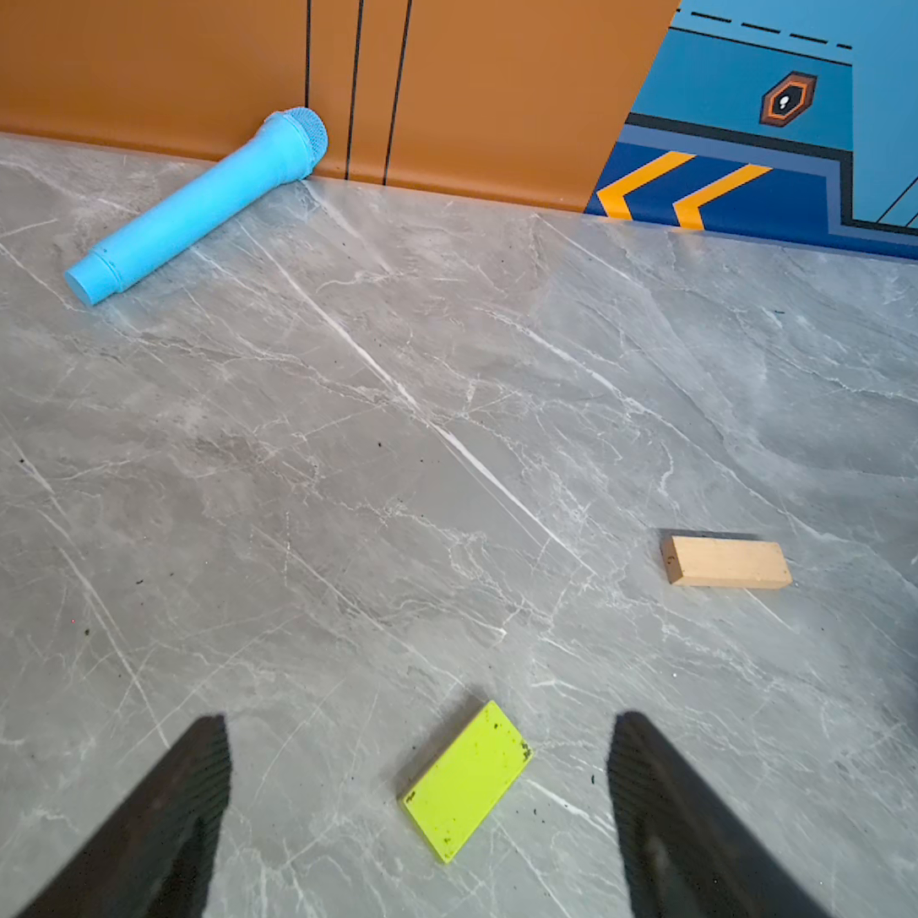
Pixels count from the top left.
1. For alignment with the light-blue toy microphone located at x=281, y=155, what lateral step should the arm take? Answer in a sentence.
For the fingers to line up with the light-blue toy microphone located at x=281, y=155, the hand should shift 10.3 centimeters to the left.
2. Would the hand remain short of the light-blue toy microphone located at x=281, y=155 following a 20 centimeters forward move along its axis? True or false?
True
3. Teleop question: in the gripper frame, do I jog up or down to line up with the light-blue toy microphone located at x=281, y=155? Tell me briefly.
It's up.
